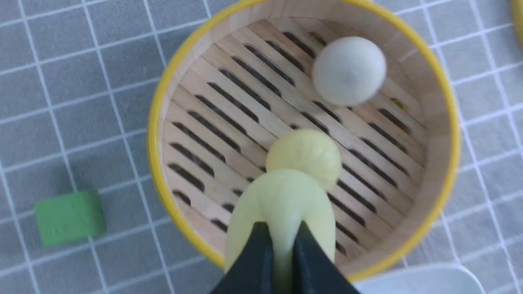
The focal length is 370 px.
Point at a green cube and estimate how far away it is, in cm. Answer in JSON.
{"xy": [70, 217], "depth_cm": 25.3}
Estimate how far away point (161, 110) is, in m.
0.246
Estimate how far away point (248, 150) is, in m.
0.275
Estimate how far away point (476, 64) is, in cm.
33.2
